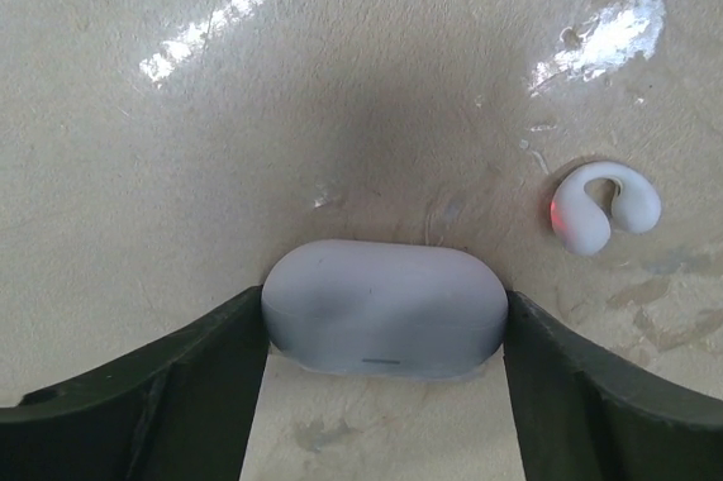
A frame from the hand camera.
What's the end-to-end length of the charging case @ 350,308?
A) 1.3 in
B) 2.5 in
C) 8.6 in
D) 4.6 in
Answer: B
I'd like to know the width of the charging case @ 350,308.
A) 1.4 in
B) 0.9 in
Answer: A
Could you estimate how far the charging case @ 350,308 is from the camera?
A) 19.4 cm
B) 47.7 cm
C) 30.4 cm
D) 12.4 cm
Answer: D
